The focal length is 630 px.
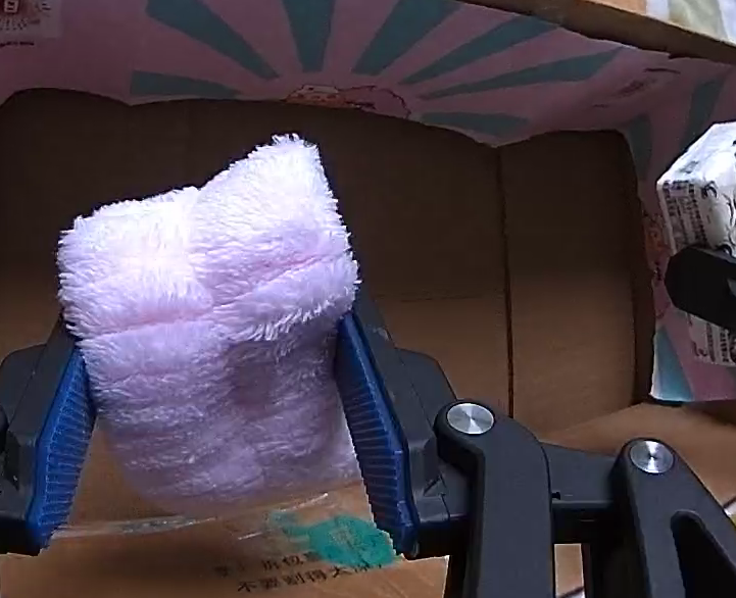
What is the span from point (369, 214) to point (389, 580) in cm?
13.5

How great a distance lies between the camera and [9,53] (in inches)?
6.13

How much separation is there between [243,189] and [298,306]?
0.86 inches

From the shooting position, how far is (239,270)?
0.327 feet

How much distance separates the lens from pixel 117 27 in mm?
152

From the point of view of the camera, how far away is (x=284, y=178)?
105 millimetres

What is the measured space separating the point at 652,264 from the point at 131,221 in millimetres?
266

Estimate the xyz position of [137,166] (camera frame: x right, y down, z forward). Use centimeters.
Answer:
(-7.8, -4.4, 20.2)

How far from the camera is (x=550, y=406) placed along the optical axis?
276mm

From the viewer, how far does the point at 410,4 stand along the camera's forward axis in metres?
0.16

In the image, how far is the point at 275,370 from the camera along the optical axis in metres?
0.11

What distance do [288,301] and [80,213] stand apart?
12.5 centimetres

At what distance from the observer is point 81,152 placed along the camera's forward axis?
0.632 ft

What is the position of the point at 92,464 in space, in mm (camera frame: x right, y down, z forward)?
(-89, 60, 197)

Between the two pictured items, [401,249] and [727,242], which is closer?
[727,242]

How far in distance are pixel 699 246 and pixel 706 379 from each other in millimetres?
131

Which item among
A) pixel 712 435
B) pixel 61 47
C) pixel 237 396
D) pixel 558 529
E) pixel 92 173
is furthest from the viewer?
pixel 712 435

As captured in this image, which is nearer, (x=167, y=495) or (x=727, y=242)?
(x=167, y=495)

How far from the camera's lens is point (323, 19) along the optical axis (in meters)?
0.16

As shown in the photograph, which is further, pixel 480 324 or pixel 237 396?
pixel 480 324

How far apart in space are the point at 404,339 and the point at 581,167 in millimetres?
122

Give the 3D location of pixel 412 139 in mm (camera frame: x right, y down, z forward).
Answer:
(19, -63, 250)

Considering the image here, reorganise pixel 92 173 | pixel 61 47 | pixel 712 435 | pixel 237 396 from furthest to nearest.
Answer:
pixel 712 435 → pixel 92 173 → pixel 61 47 → pixel 237 396
